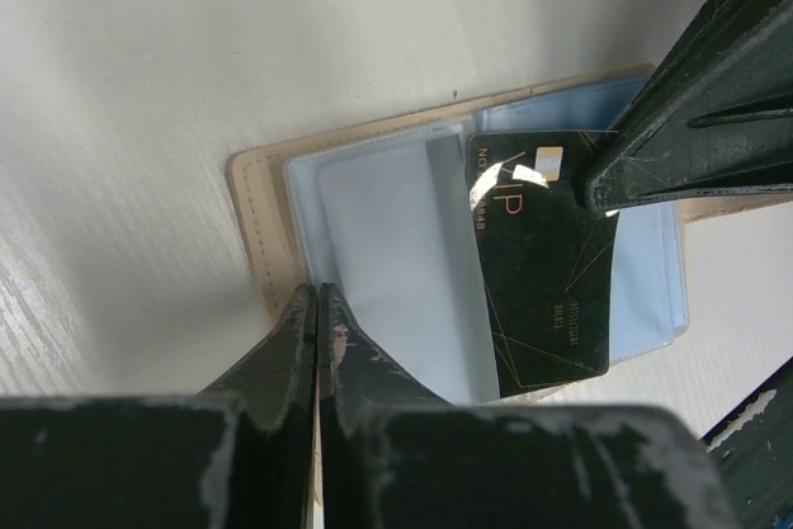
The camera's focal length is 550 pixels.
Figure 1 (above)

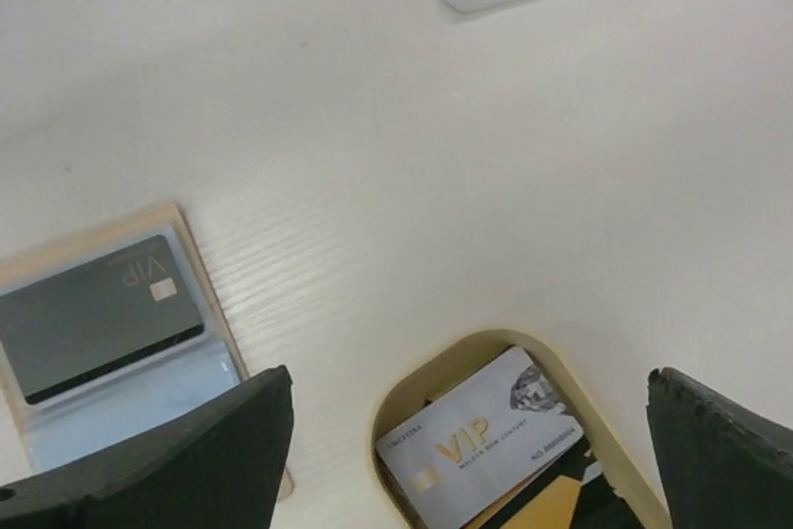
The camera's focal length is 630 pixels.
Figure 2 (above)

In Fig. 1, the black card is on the right.
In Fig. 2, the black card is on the left.
